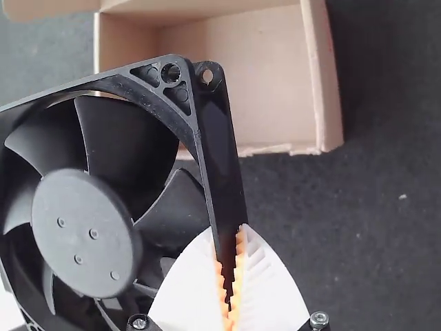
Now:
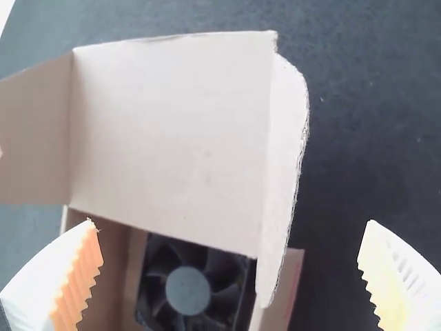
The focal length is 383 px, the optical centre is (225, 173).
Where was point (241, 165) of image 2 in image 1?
out of view
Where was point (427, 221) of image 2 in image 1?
out of view
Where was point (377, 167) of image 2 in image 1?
out of view
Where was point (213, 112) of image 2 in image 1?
out of view
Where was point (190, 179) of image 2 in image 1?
out of view
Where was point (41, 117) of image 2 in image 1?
out of view
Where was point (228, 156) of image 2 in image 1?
out of view
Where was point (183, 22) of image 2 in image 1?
out of view
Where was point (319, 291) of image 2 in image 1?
[357, 35]
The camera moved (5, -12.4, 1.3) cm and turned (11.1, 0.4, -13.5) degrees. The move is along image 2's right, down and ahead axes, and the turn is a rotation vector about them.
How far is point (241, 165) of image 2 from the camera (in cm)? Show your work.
In image 1: out of view, so can't triangulate
Depth ≈ 20.6 cm
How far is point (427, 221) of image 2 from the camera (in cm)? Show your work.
In image 1: out of view, so can't triangulate
Depth ≈ 25.1 cm
